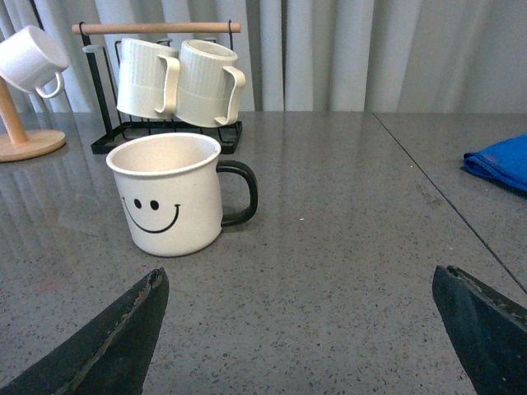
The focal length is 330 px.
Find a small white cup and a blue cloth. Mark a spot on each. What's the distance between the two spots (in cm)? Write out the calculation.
Small white cup: pixel (149, 69), depth: about 43.4 cm
Blue cloth: pixel (502, 160), depth: about 40.1 cm
Difference across the image: about 46.5 cm
Depth difference = 43.4 - 40.1 = 3.3 cm
Distance = sqrt(difference across the image^2 + depth difference^2) = sqrt(46.5^2 + 3.3^2) = 46.6 cm
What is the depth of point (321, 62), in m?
0.703
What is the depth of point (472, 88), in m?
0.726
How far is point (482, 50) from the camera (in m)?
0.689
